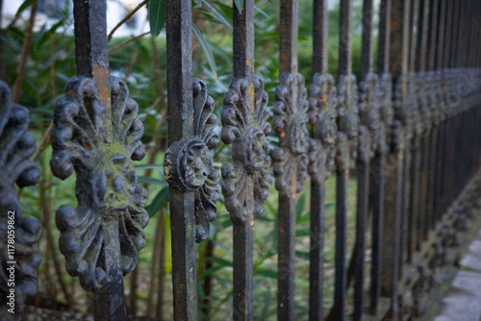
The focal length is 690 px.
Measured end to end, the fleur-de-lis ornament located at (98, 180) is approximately 6.0 in.
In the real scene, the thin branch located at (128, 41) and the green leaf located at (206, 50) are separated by 3.3 in, point to point.
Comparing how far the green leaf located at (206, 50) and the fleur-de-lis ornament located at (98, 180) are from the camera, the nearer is the fleur-de-lis ornament.
